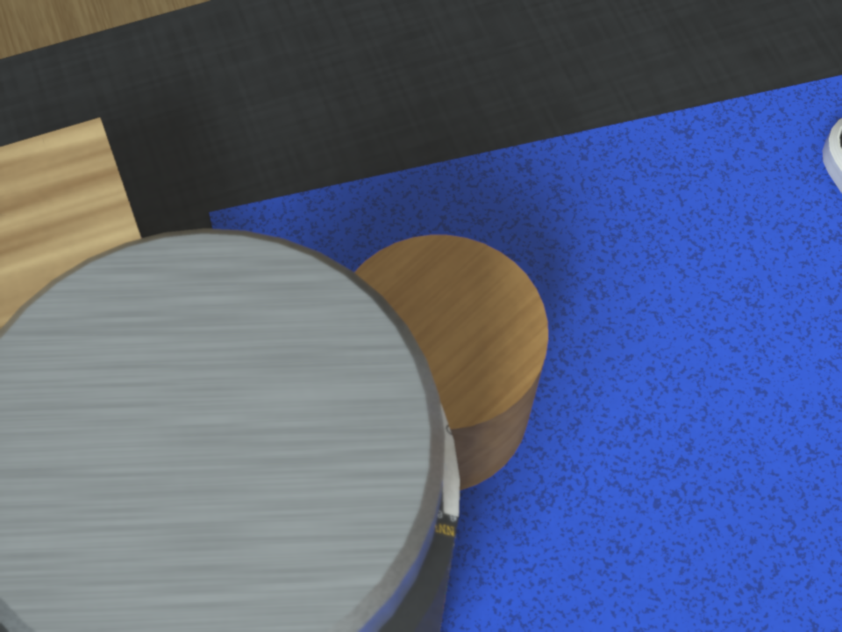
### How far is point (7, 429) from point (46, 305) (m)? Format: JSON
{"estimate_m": 0.018}

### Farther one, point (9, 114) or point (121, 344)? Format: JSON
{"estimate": "point (9, 114)"}

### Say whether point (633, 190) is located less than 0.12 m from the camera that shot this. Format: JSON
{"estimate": false}

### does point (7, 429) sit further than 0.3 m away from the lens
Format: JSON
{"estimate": false}

